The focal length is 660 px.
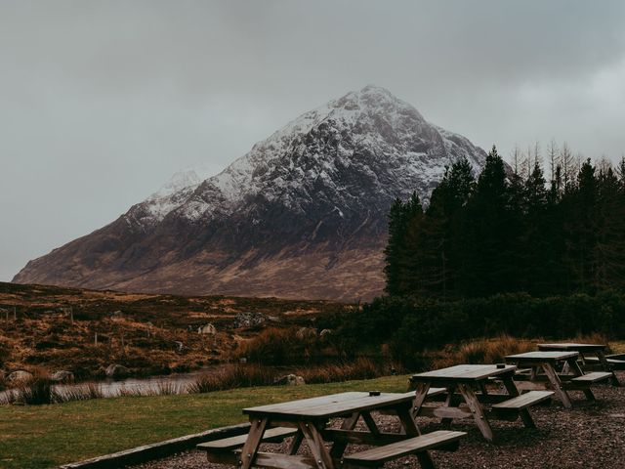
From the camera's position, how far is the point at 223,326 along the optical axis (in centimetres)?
5194

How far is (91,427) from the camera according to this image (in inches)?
393

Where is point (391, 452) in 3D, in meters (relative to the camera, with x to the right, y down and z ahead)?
(0.63, 1.76, 5.31)

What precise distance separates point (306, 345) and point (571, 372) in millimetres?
21034

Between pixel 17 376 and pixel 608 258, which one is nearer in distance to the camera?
pixel 17 376

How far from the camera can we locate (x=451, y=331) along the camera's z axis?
3122 cm

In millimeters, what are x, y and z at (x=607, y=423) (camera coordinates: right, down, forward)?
(3985, 2549, 8891)

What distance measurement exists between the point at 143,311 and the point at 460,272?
28917mm

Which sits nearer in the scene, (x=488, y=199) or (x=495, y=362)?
(x=495, y=362)

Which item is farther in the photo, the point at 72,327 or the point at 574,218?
the point at 574,218

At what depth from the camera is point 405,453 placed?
5.38 m

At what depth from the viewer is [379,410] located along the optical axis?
6.48 m

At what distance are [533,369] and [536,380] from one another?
712mm

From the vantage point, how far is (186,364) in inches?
1220

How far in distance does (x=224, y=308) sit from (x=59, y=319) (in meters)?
30.6

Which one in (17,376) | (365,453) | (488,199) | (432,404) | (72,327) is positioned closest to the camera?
(365,453)

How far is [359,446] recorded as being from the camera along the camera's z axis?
8.05 metres

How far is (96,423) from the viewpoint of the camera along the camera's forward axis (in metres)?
10.4

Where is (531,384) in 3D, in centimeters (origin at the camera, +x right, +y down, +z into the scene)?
(339, 232, 1020)

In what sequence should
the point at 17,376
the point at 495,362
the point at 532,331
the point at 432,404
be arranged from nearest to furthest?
1. the point at 432,404
2. the point at 495,362
3. the point at 17,376
4. the point at 532,331

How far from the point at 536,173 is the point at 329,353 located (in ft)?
111

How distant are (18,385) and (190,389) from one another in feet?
24.4

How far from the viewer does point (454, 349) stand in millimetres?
28766
